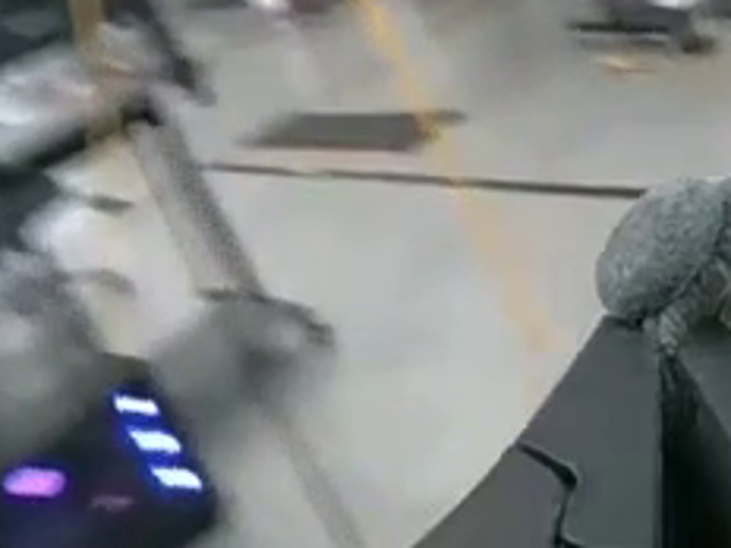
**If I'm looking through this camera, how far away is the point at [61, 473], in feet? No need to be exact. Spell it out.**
Eight feet

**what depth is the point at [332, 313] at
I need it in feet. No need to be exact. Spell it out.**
Eleven feet

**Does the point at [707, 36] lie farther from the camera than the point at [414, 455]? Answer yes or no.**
Yes

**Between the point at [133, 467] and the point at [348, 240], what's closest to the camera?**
The point at [133, 467]

